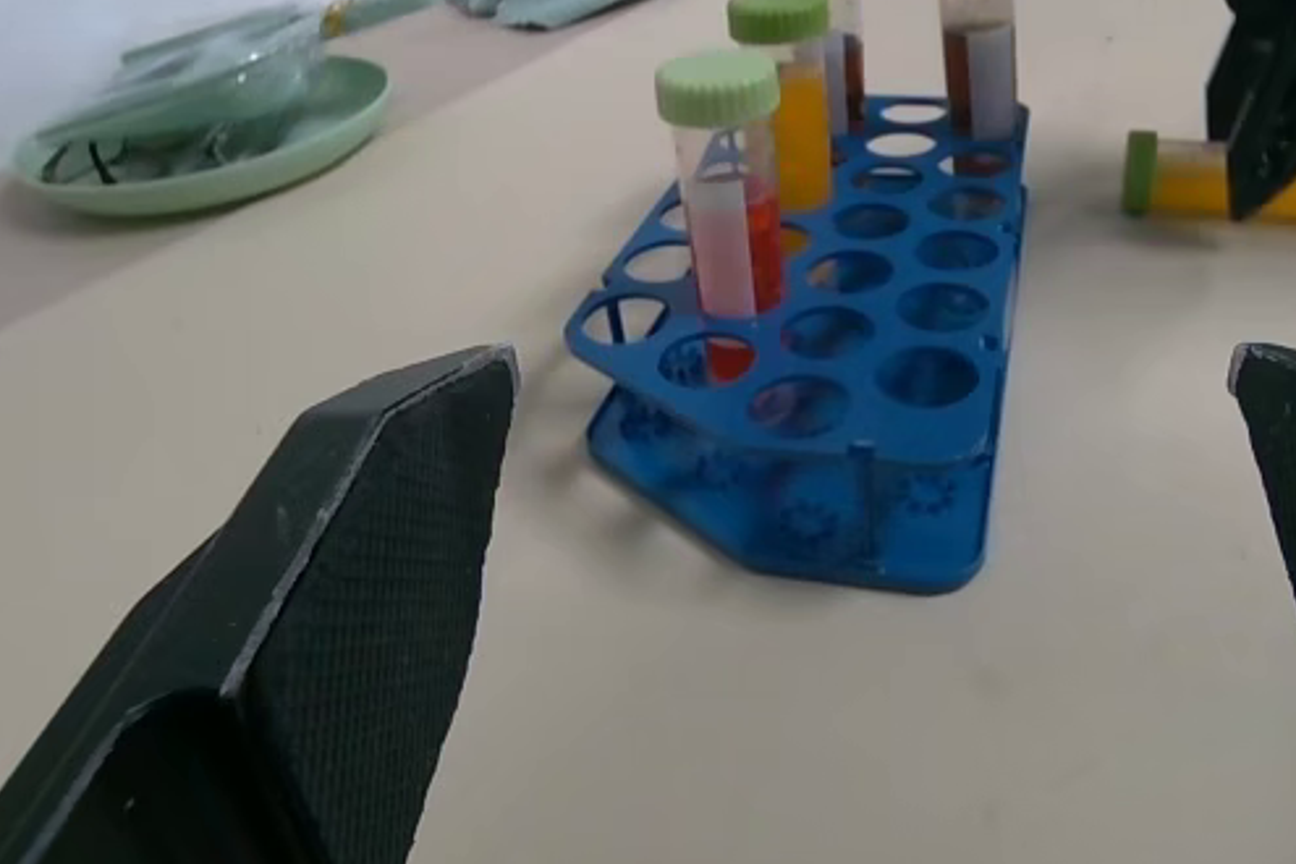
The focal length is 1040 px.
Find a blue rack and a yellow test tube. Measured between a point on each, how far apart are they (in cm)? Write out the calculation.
Blue rack: pixel (881, 498), depth ≈ 27.1 cm
Yellow test tube: pixel (1174, 176), depth ≈ 42.0 cm
Difference across the image ≈ 17.0 cm
Depth difference = 42.0 - 27.1 = 14.9 cm
Straight-line distance = sqrt(difference across the image^2 + depth difference^2) = sqrt(17.0^2 + 14.9^2) = 22.6 cm
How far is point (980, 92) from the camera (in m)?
0.396
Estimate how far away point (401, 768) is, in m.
0.073
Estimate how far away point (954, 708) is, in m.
0.234
